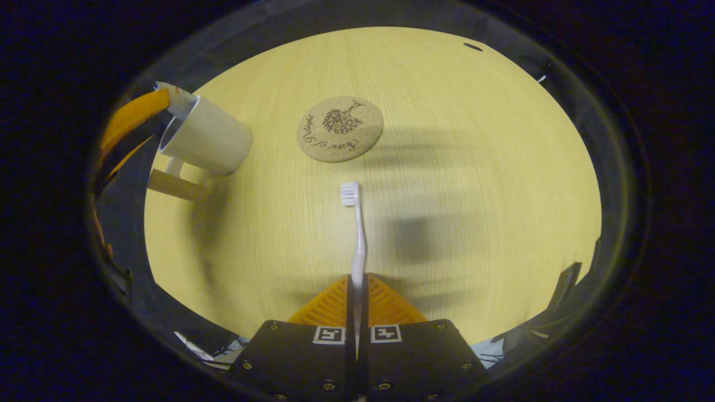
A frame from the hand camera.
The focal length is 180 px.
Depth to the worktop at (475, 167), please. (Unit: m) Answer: 0.15 metres
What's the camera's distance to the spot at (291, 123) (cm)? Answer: 21 centimetres
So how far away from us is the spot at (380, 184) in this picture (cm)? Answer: 17 centimetres
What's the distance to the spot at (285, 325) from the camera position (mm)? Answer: 76 millimetres
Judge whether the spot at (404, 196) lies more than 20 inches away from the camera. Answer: no
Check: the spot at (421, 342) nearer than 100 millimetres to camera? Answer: yes
